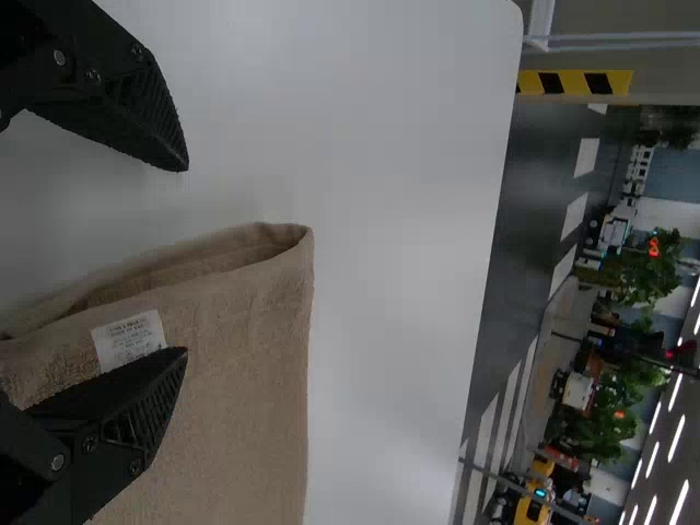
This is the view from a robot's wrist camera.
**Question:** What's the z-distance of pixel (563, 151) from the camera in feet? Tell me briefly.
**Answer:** The camera is 16.4 ft from pixel (563, 151).

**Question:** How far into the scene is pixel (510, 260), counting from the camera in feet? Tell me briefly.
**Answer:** Maybe 13.5 ft.

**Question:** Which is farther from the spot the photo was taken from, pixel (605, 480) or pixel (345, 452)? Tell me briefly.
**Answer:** Pixel (605, 480) sits farther back.

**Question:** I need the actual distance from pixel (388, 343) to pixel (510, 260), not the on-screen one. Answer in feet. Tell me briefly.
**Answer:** Close to 13.1 ft.

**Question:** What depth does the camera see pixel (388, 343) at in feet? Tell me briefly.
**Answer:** It's roughly 1.4 ft from the lens.

